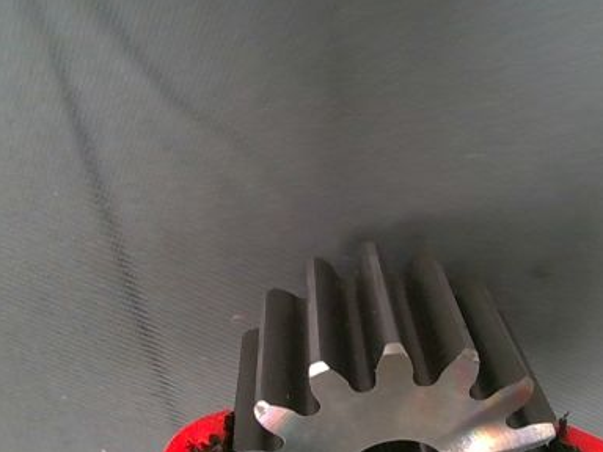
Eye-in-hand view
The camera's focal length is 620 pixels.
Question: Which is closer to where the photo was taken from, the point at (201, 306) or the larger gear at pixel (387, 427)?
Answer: When the point at (201, 306) and the larger gear at pixel (387, 427) are compared by distance to the camera, the closer is the larger gear at pixel (387, 427).

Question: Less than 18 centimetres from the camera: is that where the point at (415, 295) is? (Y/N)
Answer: Y

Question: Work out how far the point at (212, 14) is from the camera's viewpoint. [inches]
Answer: Relative to the camera, the point at (212, 14) sits at a depth of 3.8 inches.

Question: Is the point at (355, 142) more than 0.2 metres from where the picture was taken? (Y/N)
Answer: N

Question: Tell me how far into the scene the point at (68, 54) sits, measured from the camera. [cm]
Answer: Looking through the camera, the point at (68, 54) is about 10.0 centimetres away.

